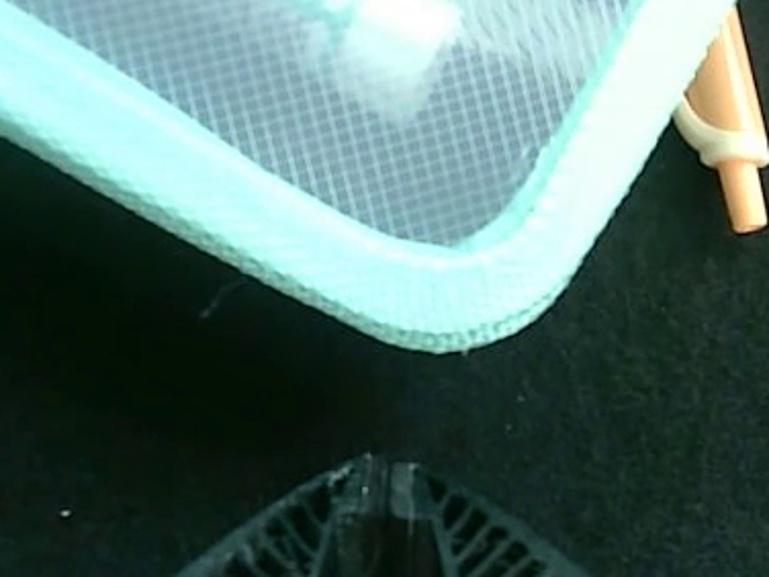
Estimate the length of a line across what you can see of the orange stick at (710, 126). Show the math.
True size ≈ 1.4 cm
Opposite edges: (679, 133), (761, 115)
Size in pixels = √((761 − 679)² + (133 − 115)²) = 84 px
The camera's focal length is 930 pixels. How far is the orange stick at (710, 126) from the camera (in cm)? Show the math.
Depth = focal length × true size / size in pixels = 930 × 1.4 / 84 = 15.5 cm
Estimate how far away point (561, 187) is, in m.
0.128
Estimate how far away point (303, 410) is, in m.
0.159
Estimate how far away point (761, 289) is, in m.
0.170
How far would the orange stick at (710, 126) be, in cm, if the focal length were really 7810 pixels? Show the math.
Depth = focal length × true size / size in pixels = 7810 × 1.4 / 84 = 130.2 cm
